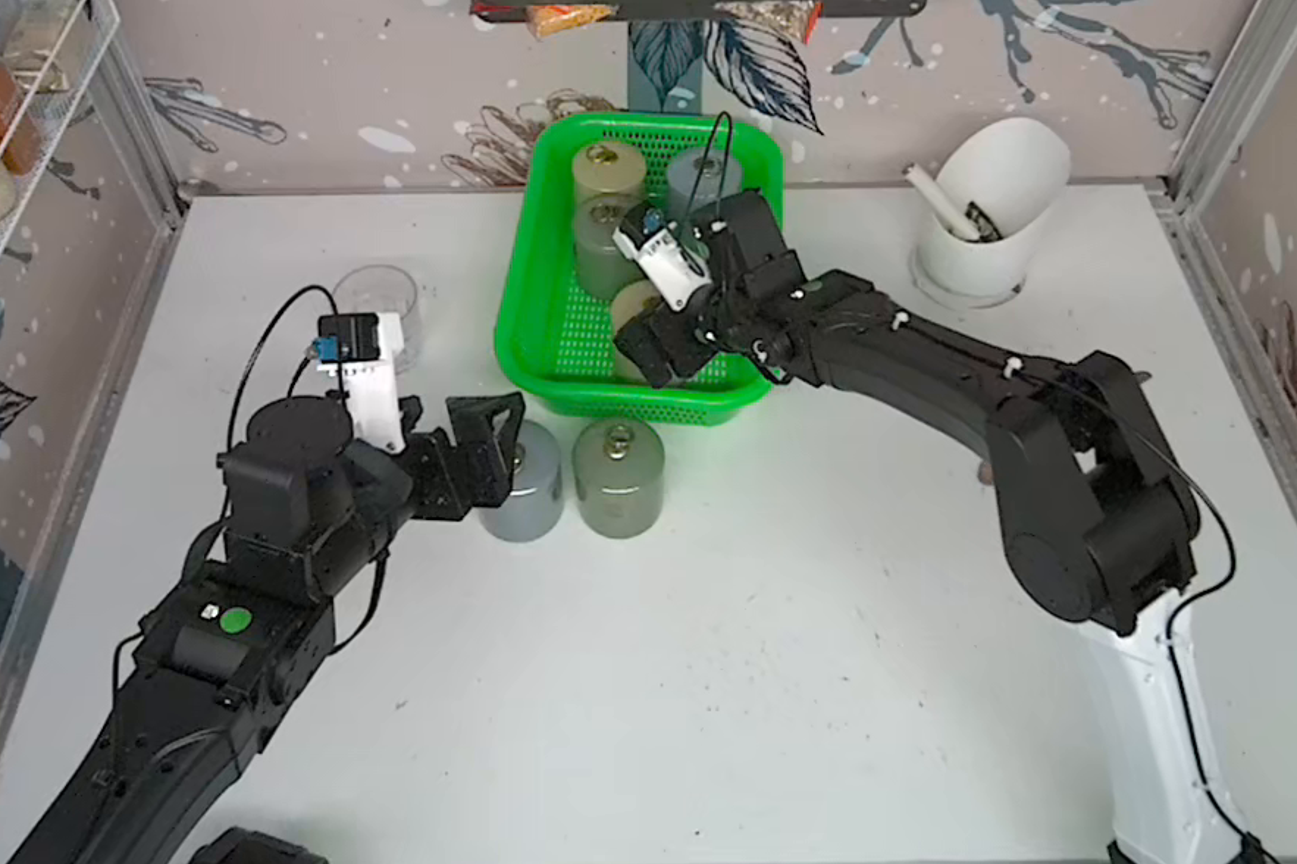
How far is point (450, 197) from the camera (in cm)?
124.6
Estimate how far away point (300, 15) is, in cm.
111.0
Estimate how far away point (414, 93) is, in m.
1.19
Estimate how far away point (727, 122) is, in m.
1.19
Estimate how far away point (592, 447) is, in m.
0.91
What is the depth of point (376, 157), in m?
1.24
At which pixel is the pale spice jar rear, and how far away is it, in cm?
(43, 37), 86.4 cm
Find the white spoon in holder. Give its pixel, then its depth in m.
(914, 172), 1.038 m
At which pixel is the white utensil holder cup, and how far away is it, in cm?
(1006, 175), 106.9 cm
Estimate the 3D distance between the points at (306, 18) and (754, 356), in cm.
63.6
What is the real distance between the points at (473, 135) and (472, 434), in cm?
60.6
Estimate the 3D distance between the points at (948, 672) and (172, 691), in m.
0.62
